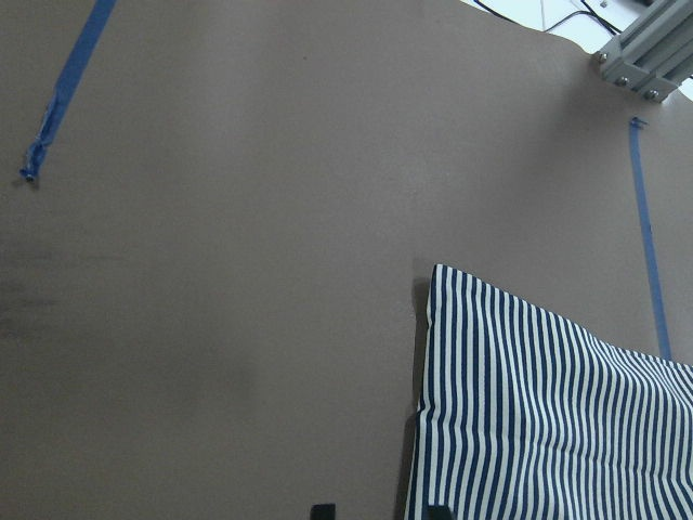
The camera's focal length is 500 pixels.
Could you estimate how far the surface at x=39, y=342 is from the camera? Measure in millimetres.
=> About 220 millimetres.
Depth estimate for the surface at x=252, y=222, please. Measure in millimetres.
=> About 276 millimetres.
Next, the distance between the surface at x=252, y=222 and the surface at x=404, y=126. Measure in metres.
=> About 0.130 metres.
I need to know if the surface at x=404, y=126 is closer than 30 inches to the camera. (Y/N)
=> Y.
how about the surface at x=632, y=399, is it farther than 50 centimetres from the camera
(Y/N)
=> N.
